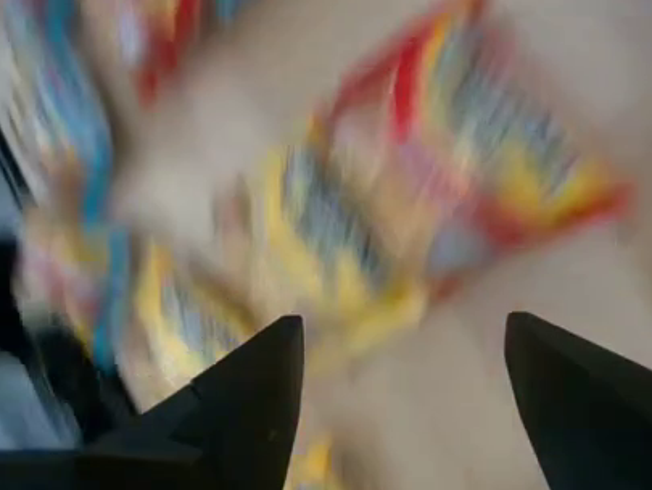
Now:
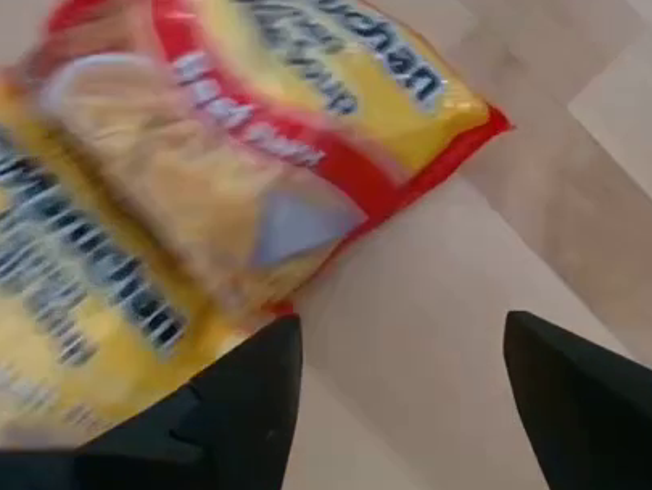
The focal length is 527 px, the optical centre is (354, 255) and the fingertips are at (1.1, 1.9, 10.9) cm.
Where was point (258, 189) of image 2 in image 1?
[435, 222]
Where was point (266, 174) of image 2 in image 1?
[441, 214]
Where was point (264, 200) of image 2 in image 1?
[438, 229]
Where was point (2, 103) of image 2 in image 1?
[315, 134]
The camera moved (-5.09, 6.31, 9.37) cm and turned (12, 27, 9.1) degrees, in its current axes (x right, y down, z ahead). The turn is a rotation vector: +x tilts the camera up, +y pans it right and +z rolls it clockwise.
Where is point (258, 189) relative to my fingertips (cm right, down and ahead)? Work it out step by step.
In image 1: (435, 222)
Lens distortion: small
With the camera's turn undone = (435, 222) rotated by (-12, -27, -9.1) degrees = (182, 343)
Disparity in y = 343 - 189 = 154 px
Pixels from centre = 343 - 255 = 88 px
Depth = (focal length * move down - pixels from centre * move ahead) / disparity = (527 * 6.31 - 88 * 9.37) / 154 = (3325.37 - 824.56) / 154 = 2500.81 / 154 = 16.2 cm
Right of the camera = (x - centre x) * depth / focal length = (258 - 354) * 16.2 / 527 = -3.0 cm
Down from the camera = (y - centre y) * depth / focal length = (189 - 255) * 16.2 / 527 = -2.0 cm
Offset = (right, down, depth) - fingertips = (-3.0, -2.0, 16.2) - (1.1, 1.9, 10.9) = (-4.1, -3.9, 5.3) cm
Between the fingers? no
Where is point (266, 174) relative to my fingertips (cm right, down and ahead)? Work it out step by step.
In image 1: (441, 214)
Lens distortion: small
With the camera's turn undone = (441, 214) rotated by (-12, -27, -9.1) degrees = (188, 334)
Disparity in y = 334 - 174 = 160 px
Pixels from centre = 334 - 255 = 79 px
Depth = (focal length * move down - pixels from centre * move ahead) / disparity = (527 * 6.31 - 79 * 9.37) / 160 = (3325.37 - 740.23) / 160 = 2585.14 / 160 = 16.2 cm
Right of the camera = (x - centre x) * depth / focal length = (266 - 354) * 16.2 / 527 = -2.7 cm
Down from the camera = (y - centre y) * depth / focal length = (174 - 255) * 16.2 / 527 = -2.5 cm
Offset = (right, down, depth) - fingertips = (-2.7, -2.5, 16.2) - (1.1, 1.9, 10.9) = (-3.8, -4.4, 5.3) cm
Between the fingers? no
